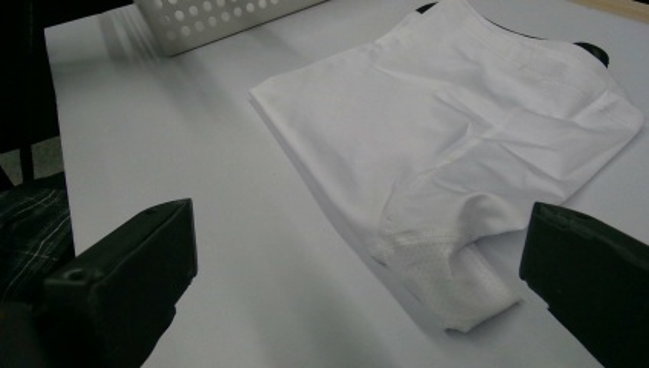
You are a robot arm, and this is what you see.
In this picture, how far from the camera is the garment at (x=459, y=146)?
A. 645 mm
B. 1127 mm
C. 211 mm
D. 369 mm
C. 211 mm
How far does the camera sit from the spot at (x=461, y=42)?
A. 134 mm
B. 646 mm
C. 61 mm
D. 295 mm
D. 295 mm
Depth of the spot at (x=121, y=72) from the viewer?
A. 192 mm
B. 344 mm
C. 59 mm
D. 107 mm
B. 344 mm
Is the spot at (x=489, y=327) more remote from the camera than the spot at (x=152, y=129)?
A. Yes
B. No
B. No
